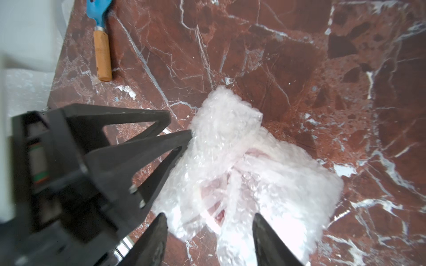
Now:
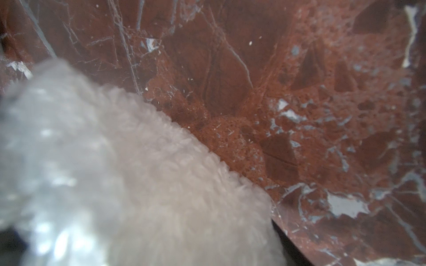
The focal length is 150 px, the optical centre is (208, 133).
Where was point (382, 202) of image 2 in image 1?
[363, 167]
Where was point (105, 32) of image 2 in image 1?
[196, 72]
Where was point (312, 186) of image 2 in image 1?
[325, 160]
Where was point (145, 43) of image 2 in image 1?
[224, 80]
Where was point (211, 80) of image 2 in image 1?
[265, 102]
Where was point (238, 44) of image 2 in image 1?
[282, 83]
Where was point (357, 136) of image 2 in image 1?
[348, 132]
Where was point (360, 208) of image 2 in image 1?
[352, 171]
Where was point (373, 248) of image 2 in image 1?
[360, 194]
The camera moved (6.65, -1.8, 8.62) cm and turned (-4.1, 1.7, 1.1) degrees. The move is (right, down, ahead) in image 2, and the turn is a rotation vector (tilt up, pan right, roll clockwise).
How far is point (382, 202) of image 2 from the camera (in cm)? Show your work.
In image 1: (363, 167)
Lens distortion: small, but non-square pixels can throw off triangulation
Depth: about 8.8 cm
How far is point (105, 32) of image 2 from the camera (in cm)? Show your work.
In image 1: (196, 72)
Lens distortion: small, but non-square pixels can throw off triangulation
Depth: about 13.4 cm
